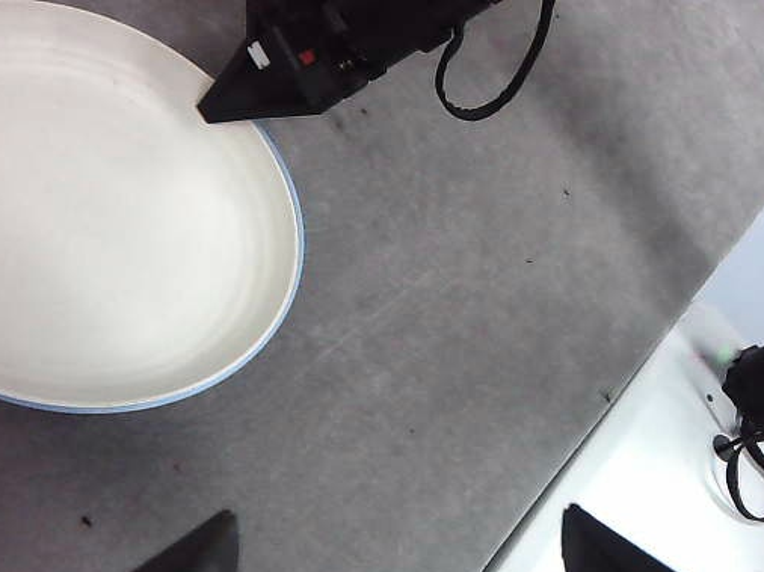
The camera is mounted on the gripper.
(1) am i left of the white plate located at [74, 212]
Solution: No.
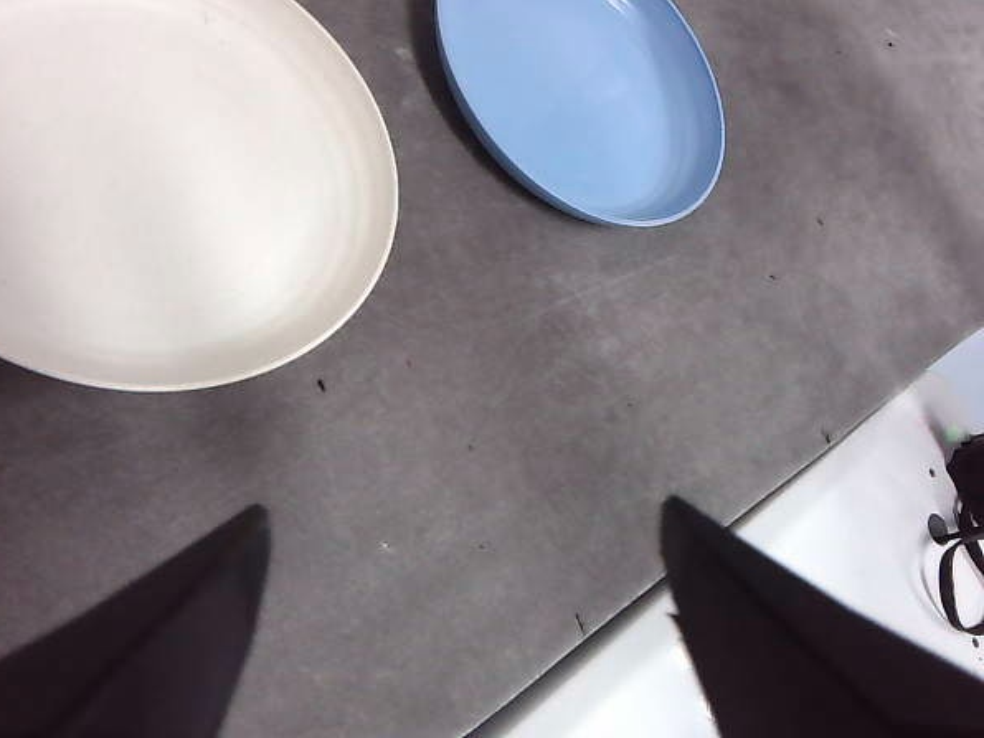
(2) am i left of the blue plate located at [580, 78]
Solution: Yes.
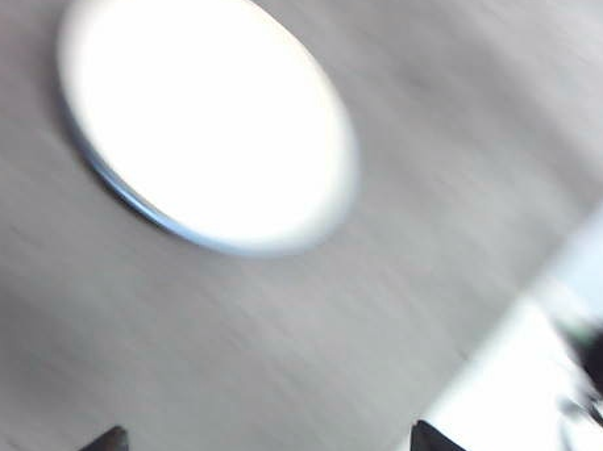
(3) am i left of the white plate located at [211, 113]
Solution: No.
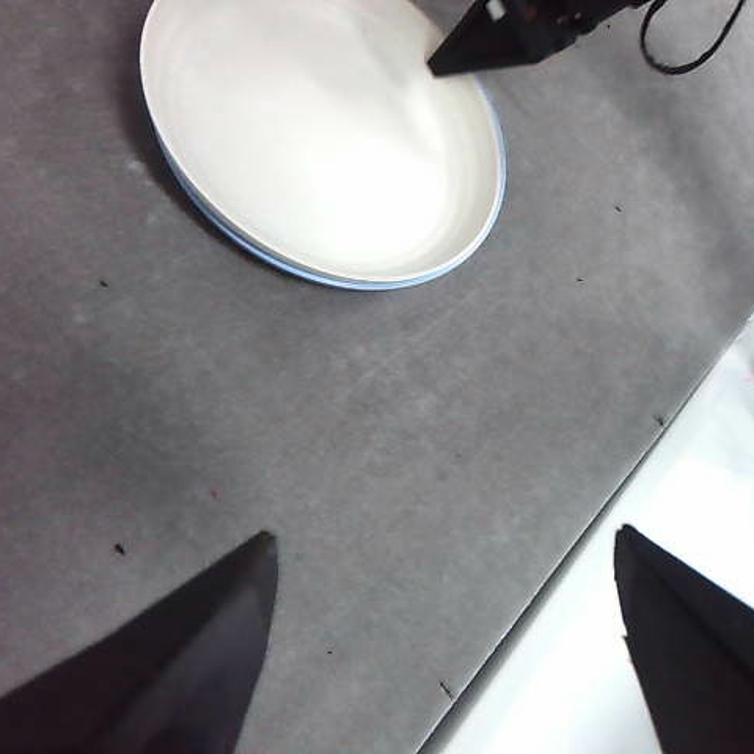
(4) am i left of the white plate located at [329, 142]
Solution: No.
